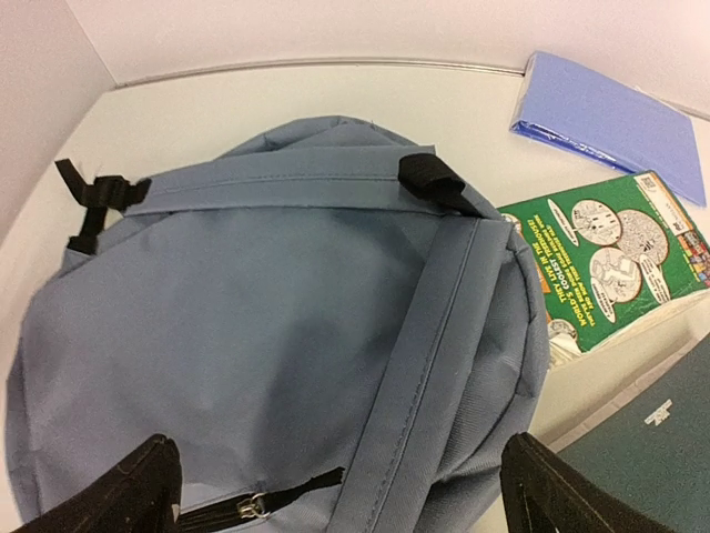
Could you check if the spot at pixel <24, 366> is closer to the camera than 10 cm?
Answer: No.
How far does the spot at pixel <340, 343> lie from the point of view of this shot?
Answer: Roughly 20.9 cm.
Determine the distance from the spot at pixel <340, 343> to the spot at pixel <24, 366>.
Answer: Roughly 28.6 cm.
